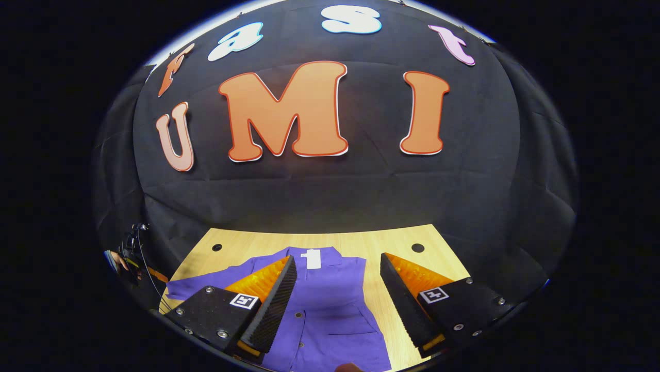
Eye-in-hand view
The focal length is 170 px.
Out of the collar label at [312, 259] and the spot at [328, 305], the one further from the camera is the collar label at [312, 259].
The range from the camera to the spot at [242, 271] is 47.1 centimeters.
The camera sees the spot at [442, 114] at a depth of 36.9 centimeters.
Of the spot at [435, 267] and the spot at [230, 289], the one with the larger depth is the spot at [435, 267].
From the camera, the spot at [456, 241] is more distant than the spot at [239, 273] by 23.9 centimeters.
